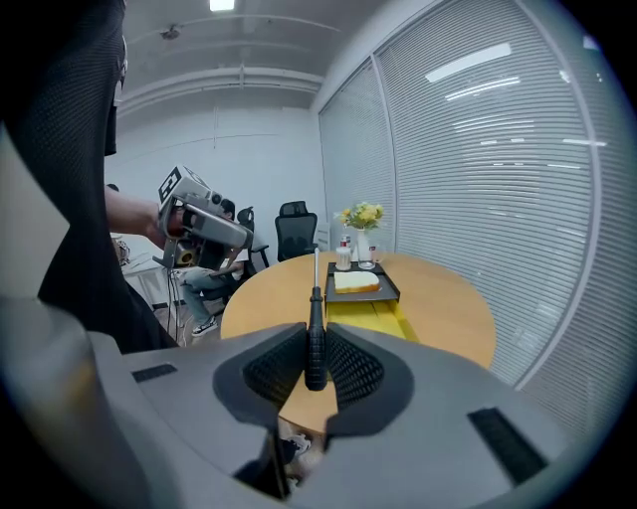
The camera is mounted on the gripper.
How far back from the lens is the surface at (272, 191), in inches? Its depth is about 72.5 inches.
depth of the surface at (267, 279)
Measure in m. Around 0.678 meters.
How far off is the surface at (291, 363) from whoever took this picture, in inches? 3.2 inches, roughly.
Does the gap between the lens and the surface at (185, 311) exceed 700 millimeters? yes
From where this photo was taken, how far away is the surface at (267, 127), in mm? 1672 millimeters, roughly.
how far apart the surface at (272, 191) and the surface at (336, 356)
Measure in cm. That's roughly 204.9 centimeters.
